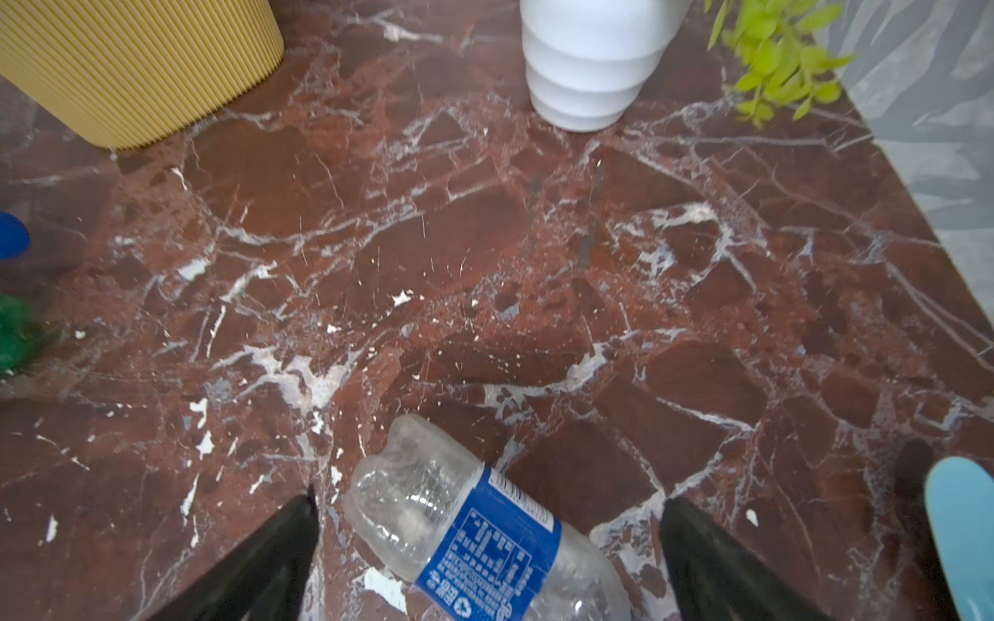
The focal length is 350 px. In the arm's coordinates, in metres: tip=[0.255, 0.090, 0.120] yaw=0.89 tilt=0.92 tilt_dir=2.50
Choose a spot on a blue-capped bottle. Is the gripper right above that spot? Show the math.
Blue-capped bottle: at (457, 531)
Going straight down, the gripper lands at: (486, 505)
Error right in the picture ≈ -0.012 m
Error up in the picture ≈ -0.009 m
Picture right, in the arm's axes = (cos(yaw), sin(yaw)) = (cos(0.89), sin(0.89)) = (0.629, 0.777)
Picture up, in the arm's axes = (-sin(yaw), cos(yaw)) = (-0.777, 0.629)
Move = error right × picture right + error up × picture up = -0.012 × (0.629, 0.777) + (-0.009) × (-0.777, 0.629) = (-0.001, -0.015) m
New position = tip + move = (0.255, 0.090) + (-0.001, -0.015) = (0.254, 0.075) m
Length of the move = √((-0.001)² + (-0.015)²) = 0.015 m
Lined up (within 0.02 m)? 0.015 < 0.02, so yes
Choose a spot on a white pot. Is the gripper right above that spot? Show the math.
White pot: at (595, 44)
Going straight down, the gripper lands at: (486, 505)
Error right in the picture ≈ 0.074 m
Error up in the picture ≈ 0.253 m
Picture right, in the arm's axes = (cos(yaw), sin(yaw)) = (cos(0.89), sin(0.89)) = (0.629, 0.777)
Picture up, in the arm's axes = (-sin(yaw), cos(yaw)) = (-0.777, 0.629)
Move = error right × picture right + error up × picture up = 0.074 × (0.629, 0.777) + 0.253 × (-0.777, 0.629) = (-0.150, 0.217) m
New position = tip + move = (0.255, 0.090) + (-0.150, 0.217) = (0.105, 0.307) m
Length of the move = √((-0.150)² + 0.217²) = 0.264 m
Lined up (within 0.02 m)? 0.264 ≥ 0.02, so no
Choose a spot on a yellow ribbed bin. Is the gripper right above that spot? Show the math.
Yellow ribbed bin: at (129, 68)
Going straight down, the gripper lands at: (486, 505)
Error right in the picture ≈ -0.274 m
Error up in the picture ≈ 0.285 m
Picture right, in the arm's axes = (cos(yaw), sin(yaw)) = (cos(0.89), sin(0.89)) = (0.629, 0.777)
Picture up, in the arm's axes = (-sin(yaw), cos(yaw)) = (-0.777, 0.629)
Move = error right × picture right + error up × picture up = -0.274 × (0.629, 0.777) + 0.285 × (-0.777, 0.629) = (-0.394, -0.034) m
New position = tip + move = (0.255, 0.090) + (-0.394, -0.034) = (-0.139, 0.056) m
Length of the move = √((-0.394)² + (-0.034)²) = 0.395 m
Lined up (within 0.02 m)? 0.395 ≥ 0.02, so no
